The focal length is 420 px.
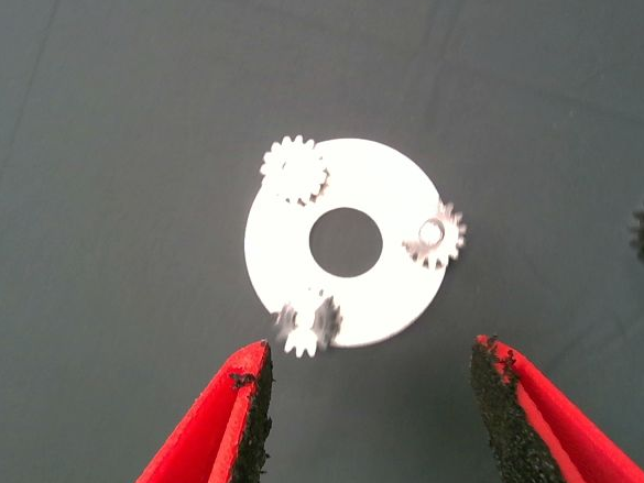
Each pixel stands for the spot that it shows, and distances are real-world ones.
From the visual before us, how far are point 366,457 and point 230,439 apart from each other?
0.255 meters

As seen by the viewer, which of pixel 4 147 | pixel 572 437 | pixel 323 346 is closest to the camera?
pixel 572 437

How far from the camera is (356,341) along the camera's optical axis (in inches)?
11.16

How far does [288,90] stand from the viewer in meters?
0.302

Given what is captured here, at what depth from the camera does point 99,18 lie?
12.69 inches

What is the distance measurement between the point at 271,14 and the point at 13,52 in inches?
7.84

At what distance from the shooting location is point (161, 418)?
307 mm

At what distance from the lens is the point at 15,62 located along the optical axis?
32.7cm

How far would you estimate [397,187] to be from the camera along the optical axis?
0.933 feet

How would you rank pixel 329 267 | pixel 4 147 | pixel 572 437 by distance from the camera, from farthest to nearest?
pixel 4 147
pixel 329 267
pixel 572 437

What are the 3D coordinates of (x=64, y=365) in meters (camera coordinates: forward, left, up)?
(0.315, 0.189, -0.091)

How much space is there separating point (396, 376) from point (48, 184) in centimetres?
29.1

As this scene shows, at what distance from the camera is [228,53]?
0.309m

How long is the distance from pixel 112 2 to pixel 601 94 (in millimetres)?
360

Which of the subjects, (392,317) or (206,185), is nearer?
(392,317)

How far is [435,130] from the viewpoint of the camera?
28.9 cm

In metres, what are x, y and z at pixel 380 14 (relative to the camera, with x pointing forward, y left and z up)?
(0.299, -0.042, 0.162)

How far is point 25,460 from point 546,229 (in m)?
0.407

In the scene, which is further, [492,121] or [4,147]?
[4,147]

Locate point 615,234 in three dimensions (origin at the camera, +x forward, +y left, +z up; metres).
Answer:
(0.275, -0.198, 0.004)

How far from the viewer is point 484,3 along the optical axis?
292 mm

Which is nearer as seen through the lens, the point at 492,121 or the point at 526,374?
the point at 526,374

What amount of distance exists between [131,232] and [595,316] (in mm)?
329
